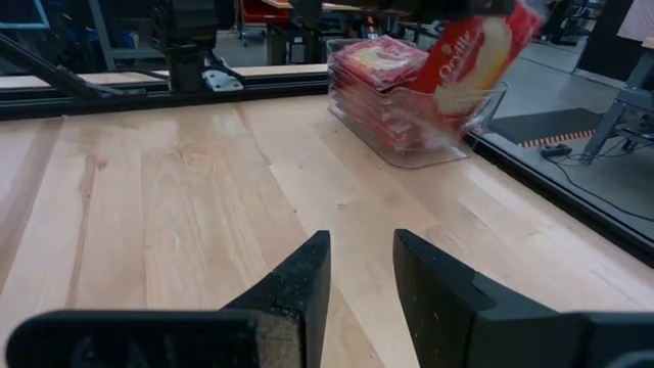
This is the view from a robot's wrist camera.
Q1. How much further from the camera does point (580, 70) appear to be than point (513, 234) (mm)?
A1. 4226mm

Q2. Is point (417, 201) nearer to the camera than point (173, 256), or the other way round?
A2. point (173, 256)

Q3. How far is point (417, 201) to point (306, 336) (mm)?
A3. 331mm

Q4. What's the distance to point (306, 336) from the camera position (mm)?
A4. 61mm

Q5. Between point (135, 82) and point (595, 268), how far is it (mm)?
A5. 664mm

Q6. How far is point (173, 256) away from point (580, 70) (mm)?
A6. 5861mm

